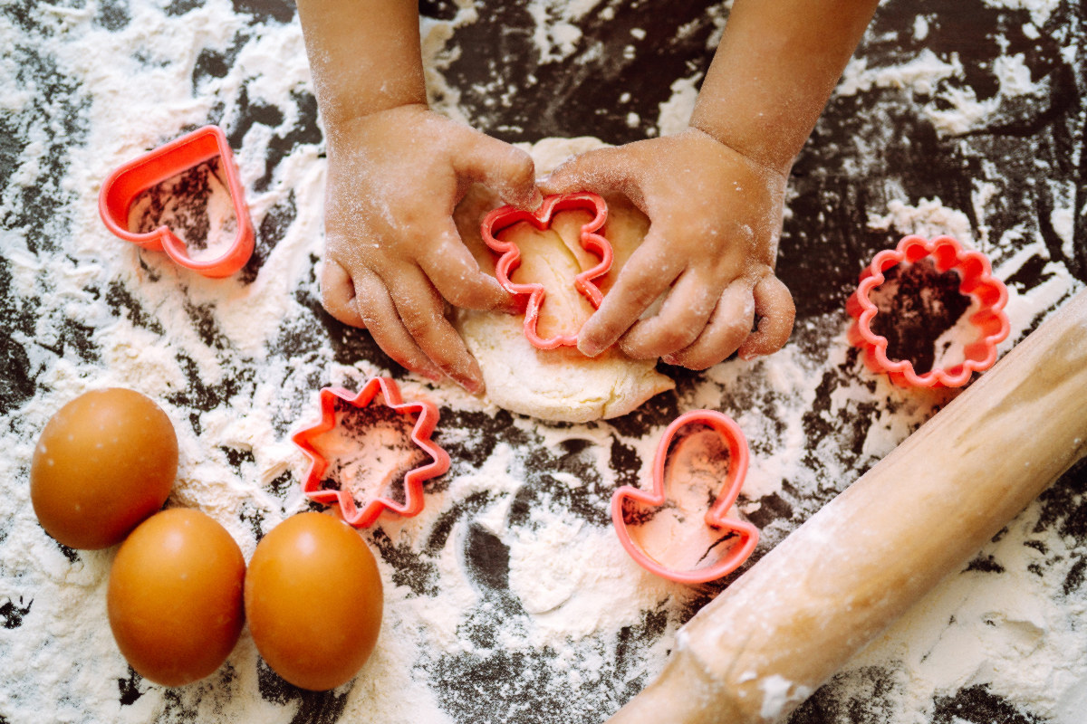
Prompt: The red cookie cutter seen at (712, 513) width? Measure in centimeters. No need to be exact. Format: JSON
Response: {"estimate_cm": 5}

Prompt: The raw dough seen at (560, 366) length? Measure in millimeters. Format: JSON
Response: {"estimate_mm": 95}

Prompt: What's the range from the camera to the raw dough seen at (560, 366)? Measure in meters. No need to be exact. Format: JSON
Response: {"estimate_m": 0.28}

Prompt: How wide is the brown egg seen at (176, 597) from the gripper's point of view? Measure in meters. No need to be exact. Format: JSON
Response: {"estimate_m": 0.04}

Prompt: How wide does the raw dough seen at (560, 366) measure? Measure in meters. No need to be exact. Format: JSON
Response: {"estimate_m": 0.07}

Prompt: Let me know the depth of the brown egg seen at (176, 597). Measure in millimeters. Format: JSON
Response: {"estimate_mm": 250}

